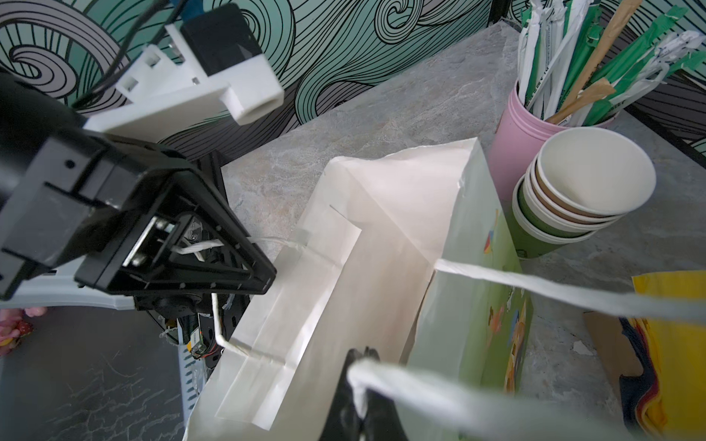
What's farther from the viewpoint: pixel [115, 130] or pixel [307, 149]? pixel [307, 149]
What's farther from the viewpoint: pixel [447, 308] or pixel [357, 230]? pixel [357, 230]
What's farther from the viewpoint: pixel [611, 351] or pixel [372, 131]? pixel [372, 131]
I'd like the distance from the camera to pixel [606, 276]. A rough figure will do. 34 cm
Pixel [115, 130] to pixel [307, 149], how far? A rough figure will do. 43 cm
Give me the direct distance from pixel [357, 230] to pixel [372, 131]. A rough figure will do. 34 cm
